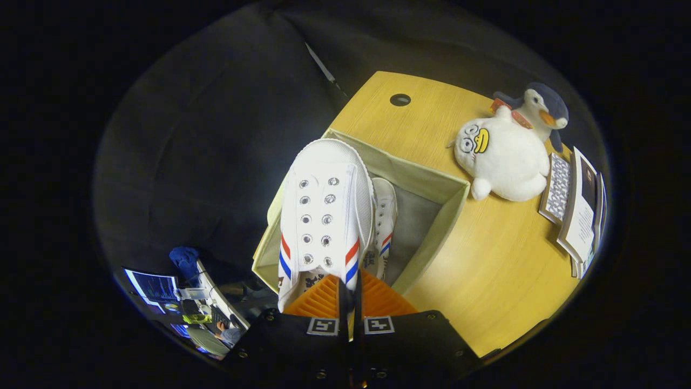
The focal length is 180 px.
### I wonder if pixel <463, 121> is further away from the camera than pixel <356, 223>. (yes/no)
yes

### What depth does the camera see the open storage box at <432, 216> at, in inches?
12.0 inches

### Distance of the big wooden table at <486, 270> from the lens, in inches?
9.7 inches

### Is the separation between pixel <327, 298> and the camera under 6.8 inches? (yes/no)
yes

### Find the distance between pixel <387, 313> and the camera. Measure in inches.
3.1 inches

